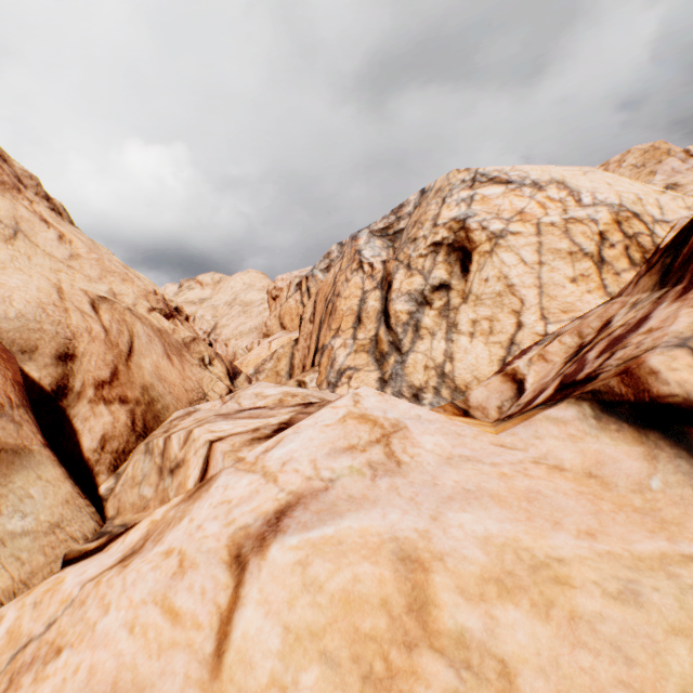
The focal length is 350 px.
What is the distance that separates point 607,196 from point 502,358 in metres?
7.15

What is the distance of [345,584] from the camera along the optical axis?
258cm

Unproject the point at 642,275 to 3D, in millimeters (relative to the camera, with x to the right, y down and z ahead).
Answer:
(4701, -1126, 5500)

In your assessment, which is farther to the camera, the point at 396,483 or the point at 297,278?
the point at 297,278

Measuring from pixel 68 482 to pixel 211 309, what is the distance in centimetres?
4564

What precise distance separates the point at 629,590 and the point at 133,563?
4143mm

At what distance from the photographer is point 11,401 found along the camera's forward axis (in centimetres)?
562

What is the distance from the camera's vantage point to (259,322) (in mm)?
42531

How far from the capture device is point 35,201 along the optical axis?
36.4ft

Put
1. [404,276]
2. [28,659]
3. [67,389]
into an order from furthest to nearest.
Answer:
[404,276]
[67,389]
[28,659]

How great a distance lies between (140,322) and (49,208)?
727 cm

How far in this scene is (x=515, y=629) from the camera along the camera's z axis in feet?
7.27

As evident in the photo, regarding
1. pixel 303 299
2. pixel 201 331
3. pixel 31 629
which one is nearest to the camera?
pixel 31 629

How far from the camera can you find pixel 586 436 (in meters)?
3.31

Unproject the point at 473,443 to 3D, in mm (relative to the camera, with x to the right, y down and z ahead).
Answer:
(1369, 1043, 3729)

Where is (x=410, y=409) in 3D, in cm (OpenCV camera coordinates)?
(83, 82, 446)

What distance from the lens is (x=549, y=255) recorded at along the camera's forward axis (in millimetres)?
12742

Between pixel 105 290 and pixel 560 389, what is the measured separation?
38.2 ft

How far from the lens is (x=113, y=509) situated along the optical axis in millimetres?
6211

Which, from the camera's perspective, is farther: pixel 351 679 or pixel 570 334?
pixel 570 334

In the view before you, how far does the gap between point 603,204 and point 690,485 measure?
44.5ft

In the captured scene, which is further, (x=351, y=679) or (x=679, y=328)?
(x=679, y=328)

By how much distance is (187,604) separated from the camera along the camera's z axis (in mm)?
2742
